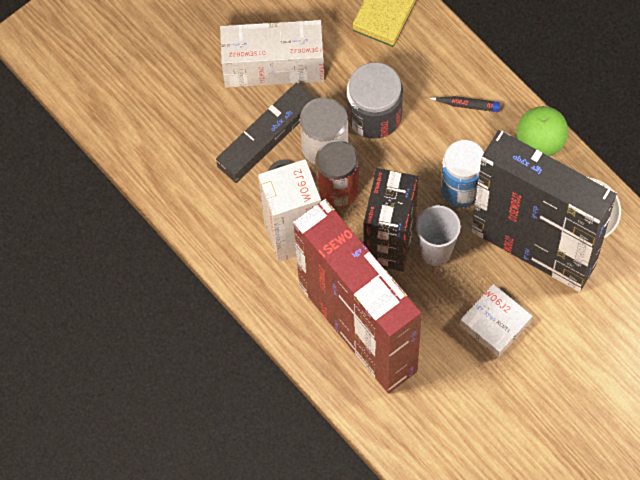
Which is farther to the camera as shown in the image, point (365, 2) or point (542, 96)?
point (542, 96)

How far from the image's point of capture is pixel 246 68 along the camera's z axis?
3.366 m

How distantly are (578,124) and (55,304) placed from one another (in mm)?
1130

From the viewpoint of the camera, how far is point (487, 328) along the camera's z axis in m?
3.242

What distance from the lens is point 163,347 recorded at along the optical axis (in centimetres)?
423.4

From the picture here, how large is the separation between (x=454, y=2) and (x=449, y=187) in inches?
50.54

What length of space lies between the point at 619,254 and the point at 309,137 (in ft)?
1.690

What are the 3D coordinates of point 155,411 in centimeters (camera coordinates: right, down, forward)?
(-32.3, 33.7, 418.7)

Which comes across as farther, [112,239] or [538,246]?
[112,239]

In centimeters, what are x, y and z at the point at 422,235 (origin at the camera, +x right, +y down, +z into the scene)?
(15.8, -0.7, 328.0)

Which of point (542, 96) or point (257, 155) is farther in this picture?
point (542, 96)

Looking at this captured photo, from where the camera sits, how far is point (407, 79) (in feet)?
11.239

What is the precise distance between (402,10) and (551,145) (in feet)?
1.121

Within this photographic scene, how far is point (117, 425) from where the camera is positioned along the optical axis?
4.178m

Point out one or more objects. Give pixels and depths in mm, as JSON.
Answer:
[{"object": "box", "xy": [541, 210], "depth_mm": 3094}]

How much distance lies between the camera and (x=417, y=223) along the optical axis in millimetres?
3218

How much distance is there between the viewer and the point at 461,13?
448.5cm

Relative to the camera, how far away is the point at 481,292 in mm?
3293
